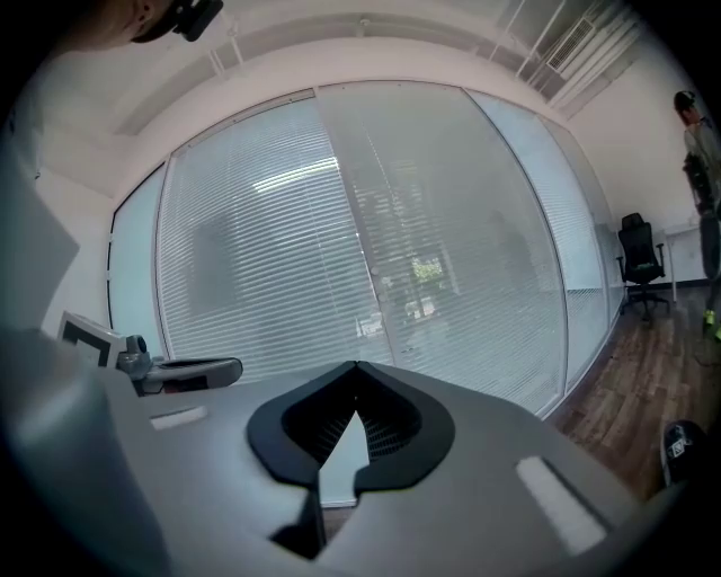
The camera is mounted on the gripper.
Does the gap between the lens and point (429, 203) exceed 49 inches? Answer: no
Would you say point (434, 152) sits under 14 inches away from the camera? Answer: no
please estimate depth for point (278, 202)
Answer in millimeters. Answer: 538 millimeters
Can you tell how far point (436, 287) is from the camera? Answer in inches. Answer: 20.5 inches
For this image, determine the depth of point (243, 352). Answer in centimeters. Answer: 51.1 centimeters
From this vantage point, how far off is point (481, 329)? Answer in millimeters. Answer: 513 millimeters
